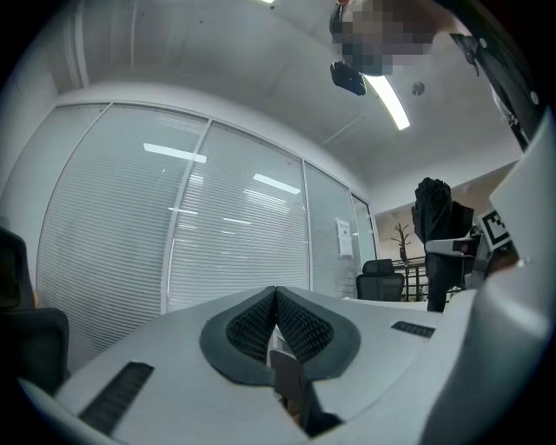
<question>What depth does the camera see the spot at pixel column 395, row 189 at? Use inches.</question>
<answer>78.7 inches</answer>
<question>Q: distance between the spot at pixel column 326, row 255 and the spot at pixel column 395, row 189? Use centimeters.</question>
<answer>225.2 centimeters</answer>
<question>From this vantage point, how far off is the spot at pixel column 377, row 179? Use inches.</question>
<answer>92.3 inches</answer>
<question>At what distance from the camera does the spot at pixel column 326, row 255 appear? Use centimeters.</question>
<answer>120.9 centimeters</answer>
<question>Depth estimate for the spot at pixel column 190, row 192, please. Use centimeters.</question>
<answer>70.8 centimeters</answer>
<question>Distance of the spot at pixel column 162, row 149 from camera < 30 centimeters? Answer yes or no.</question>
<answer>no</answer>
